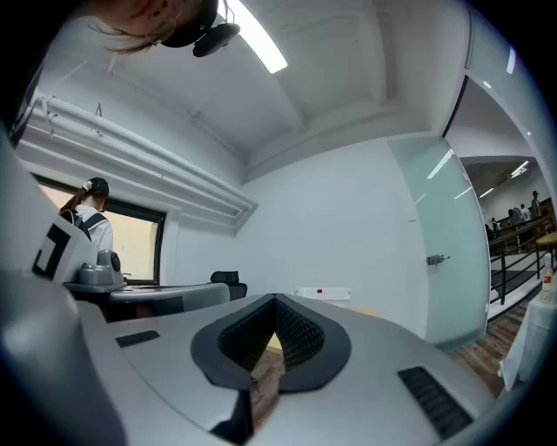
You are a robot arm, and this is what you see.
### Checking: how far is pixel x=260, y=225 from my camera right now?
about 183.1 centimetres

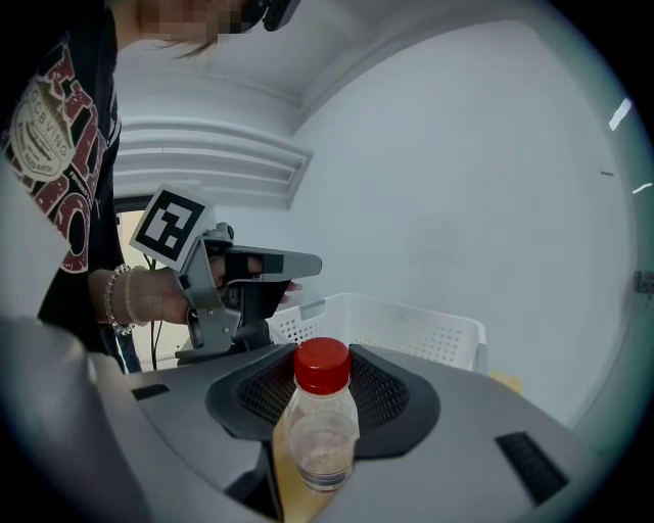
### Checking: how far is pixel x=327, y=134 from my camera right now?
about 105.0 centimetres

